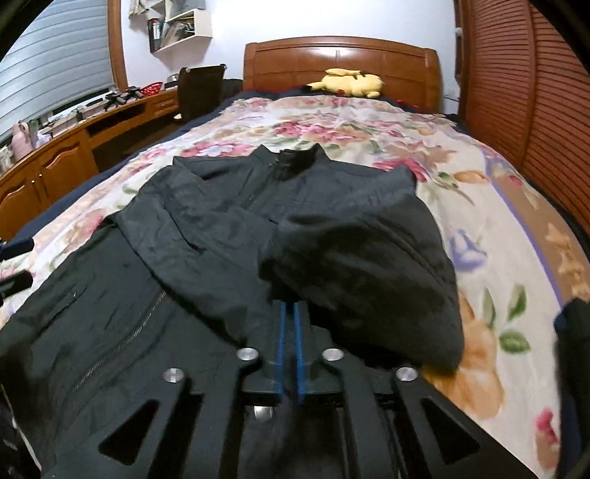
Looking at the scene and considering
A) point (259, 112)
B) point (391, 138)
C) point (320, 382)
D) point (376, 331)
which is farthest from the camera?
point (259, 112)

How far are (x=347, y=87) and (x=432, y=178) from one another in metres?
1.16

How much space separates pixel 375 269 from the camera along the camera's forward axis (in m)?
0.13

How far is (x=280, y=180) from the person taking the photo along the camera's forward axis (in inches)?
15.14

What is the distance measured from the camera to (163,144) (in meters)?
0.69

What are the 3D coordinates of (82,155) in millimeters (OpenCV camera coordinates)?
(-1128, -464, 889)

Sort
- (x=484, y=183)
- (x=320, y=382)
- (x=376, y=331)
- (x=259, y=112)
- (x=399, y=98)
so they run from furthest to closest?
(x=399, y=98), (x=259, y=112), (x=484, y=183), (x=376, y=331), (x=320, y=382)

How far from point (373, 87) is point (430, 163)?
1105 mm

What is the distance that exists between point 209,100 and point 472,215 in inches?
57.27

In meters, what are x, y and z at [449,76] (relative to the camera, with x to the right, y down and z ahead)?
(1.100, -1.148, 1.187)

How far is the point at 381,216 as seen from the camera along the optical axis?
13.1cm

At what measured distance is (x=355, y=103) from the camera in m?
1.07

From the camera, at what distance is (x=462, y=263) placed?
0.678ft

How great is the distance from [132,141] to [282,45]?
4.012 ft

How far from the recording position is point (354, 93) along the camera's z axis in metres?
1.21

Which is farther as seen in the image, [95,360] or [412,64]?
[412,64]

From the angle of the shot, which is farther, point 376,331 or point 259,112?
point 259,112

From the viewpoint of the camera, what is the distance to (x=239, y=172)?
40.4 cm

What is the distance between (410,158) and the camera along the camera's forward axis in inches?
16.90

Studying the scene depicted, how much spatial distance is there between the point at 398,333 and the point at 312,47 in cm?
182.7

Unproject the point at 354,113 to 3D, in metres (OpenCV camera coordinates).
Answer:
(0.240, -0.505, 0.875)

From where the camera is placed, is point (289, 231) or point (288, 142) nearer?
point (289, 231)

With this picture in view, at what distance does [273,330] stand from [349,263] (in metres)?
0.06
